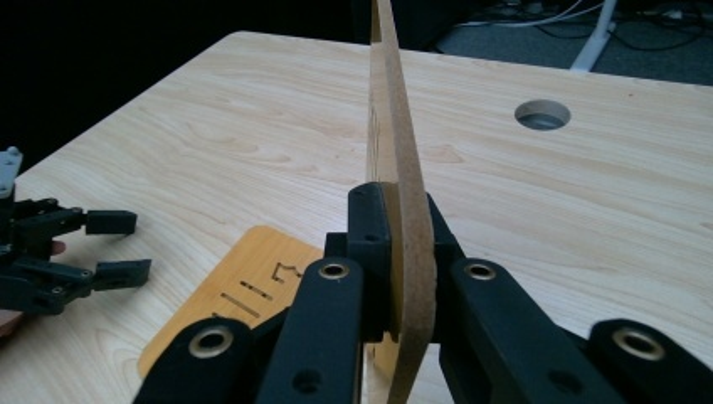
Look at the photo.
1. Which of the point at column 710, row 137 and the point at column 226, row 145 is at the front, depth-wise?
the point at column 710, row 137
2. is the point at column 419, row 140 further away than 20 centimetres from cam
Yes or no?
yes
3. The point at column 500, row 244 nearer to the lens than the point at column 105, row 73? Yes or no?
yes
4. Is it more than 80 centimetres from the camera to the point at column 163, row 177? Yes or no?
no
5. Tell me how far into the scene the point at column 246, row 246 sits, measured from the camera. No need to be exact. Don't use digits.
thirty-one centimetres
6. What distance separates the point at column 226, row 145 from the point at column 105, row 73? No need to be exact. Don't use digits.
sixty-one centimetres
